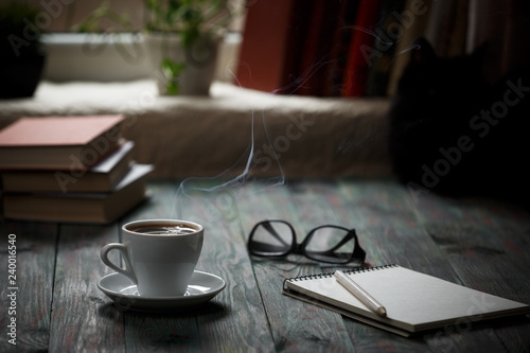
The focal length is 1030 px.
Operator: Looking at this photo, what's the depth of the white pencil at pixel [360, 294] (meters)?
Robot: The camera is 1.123 meters from the white pencil at pixel [360, 294].
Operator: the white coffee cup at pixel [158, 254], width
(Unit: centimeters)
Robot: It's about 8.1 centimeters across.
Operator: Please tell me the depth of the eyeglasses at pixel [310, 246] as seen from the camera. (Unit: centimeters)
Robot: I'd estimate 139.3 centimeters.
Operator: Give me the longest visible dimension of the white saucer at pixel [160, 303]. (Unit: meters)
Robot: Best guess, 0.132 meters.
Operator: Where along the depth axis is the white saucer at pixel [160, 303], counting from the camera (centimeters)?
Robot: It's 109.1 centimeters away.
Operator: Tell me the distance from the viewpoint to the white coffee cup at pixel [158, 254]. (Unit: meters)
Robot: Close to 1.079 meters.
